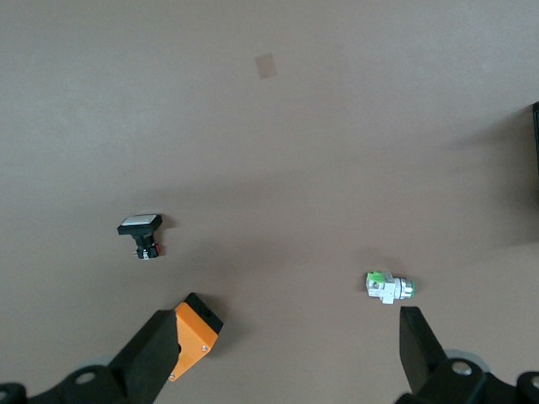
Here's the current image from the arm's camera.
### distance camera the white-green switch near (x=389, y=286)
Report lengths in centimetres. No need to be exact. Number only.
51

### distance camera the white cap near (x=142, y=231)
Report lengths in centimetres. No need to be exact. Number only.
51

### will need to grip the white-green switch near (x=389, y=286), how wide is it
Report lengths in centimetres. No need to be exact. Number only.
4

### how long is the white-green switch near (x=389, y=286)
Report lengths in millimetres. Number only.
67

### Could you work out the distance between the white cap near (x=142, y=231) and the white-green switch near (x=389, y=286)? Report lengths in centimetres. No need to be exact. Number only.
34

